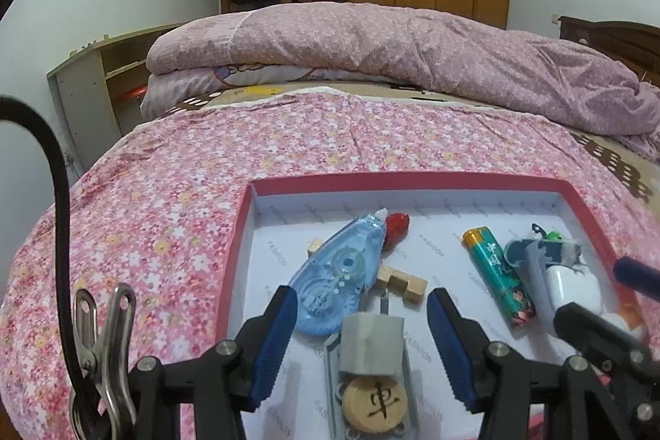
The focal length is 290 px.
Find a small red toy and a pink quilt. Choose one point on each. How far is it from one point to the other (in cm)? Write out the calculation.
Small red toy: pixel (396, 221), depth: about 19.4 cm
Pink quilt: pixel (156, 206), depth: about 20.4 cm
Offset in the image plane: about 20.4 cm
Depth offset = 20.4 - 19.4 = 1.0 cm
Total distance = sqrt(offset in the image plane^2 + depth offset^2) = sqrt(20.4^2 + 1.0^2) = 20.4 cm
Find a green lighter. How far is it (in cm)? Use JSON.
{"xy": [515, 303], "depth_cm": 15.7}
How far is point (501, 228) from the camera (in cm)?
21.3
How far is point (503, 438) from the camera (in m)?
0.04
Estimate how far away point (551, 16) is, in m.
1.53
